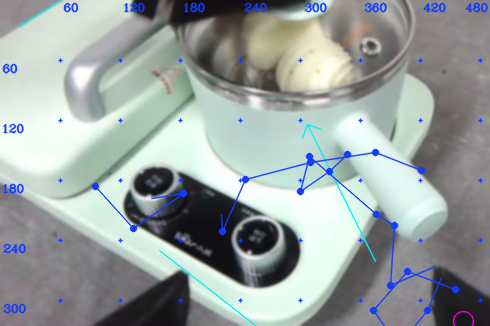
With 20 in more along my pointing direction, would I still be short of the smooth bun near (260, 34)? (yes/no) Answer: No.
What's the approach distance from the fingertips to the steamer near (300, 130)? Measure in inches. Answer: 7.1 in.
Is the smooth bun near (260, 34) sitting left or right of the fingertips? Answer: Left.
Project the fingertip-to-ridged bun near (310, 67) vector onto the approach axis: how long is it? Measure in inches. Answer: 8.9 in.
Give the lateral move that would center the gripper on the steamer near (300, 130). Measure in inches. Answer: 0.2 in to the left.
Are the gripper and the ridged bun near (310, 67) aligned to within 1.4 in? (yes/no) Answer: Yes.
